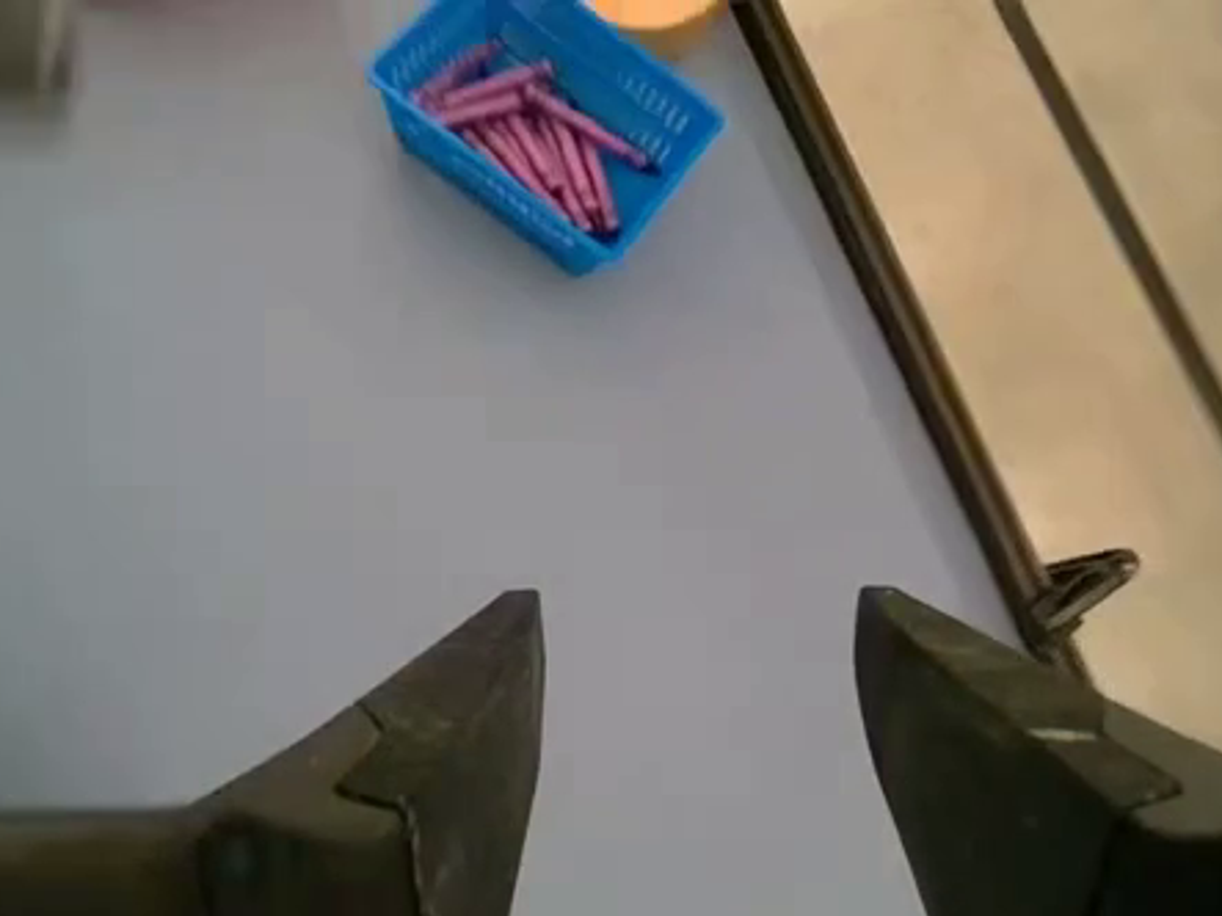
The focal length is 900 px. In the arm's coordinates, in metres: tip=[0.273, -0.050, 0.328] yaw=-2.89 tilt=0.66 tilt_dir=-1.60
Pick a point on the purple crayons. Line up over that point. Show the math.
Purple crayons: at (539, 120)
Where the gripper would land: (489, 716)
Error right in the picture ≈ 0.011 m
Error up in the picture ≈ 0.319 m
Picture right, in the arm's axes = (cos(yaw), sin(yaw)) = (cos(-2.89), sin(-2.89)) = (-0.969, -0.249)
Picture up, in the arm's axes = (-sin(yaw), cos(yaw)) = (0.249, -0.969)
Move = error right * picture right + error up * picture up = 0.011 * (-0.969, -0.249) + 0.319 * (0.249, -0.969) = (0.069, -0.312) m
Target = tip + move = (0.273, -0.050) + (0.069, -0.312) = (0.342, -0.362) m
Distance to move = sqrt(0.069^2 + (-0.312)^2) = 0.320 m
Lined up to begin with (within 0.02 m)? 0.320 >= 0.02, so no
